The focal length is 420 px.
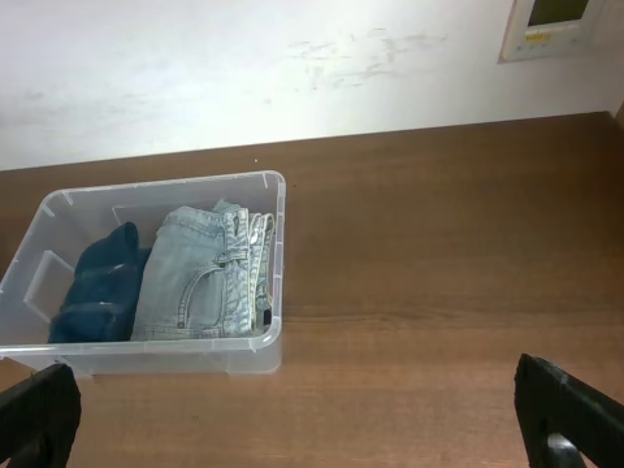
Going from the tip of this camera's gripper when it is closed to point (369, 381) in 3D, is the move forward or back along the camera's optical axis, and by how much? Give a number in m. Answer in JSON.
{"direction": "forward", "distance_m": 0.465}

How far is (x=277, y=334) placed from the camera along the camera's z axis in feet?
1.528

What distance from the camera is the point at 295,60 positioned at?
74.8cm

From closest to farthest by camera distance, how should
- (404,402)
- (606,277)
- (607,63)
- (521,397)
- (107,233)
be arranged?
(521,397) < (404,402) < (606,277) < (107,233) < (607,63)

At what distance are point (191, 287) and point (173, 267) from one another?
2.08 inches

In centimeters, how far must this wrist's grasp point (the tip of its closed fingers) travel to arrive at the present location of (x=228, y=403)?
50.7

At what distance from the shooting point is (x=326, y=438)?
51.9 cm

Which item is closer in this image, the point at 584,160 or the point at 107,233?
the point at 107,233

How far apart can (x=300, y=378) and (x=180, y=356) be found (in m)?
0.165

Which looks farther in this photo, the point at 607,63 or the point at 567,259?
the point at 607,63

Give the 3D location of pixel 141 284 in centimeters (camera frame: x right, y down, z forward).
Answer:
(-24.5, 7.2, 58.6)

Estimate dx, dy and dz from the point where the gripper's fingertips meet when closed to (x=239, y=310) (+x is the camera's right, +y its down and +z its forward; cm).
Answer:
(-8.3, 6.1, 43.0)

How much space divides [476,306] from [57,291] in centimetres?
62.5

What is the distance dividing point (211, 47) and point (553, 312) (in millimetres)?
677

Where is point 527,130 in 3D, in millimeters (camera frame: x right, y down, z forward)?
(413, -200, 845)

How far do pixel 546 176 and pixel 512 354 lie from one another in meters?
0.354

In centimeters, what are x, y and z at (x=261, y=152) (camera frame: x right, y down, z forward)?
(-10.5, -16.8, 86.9)

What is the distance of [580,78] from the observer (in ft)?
2.627

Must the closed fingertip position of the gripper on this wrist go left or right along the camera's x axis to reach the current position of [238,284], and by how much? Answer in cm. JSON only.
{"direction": "left", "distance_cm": 9.0}

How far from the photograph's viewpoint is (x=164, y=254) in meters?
0.603

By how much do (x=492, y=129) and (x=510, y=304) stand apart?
0.394 metres

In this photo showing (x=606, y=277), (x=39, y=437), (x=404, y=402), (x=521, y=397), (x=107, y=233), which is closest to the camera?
(x=39, y=437)

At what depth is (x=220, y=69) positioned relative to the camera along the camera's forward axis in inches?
29.71

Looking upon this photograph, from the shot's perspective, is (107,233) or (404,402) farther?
(107,233)

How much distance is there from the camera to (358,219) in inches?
29.01

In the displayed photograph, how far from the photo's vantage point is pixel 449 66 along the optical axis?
77.1 centimetres

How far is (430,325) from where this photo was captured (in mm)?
604
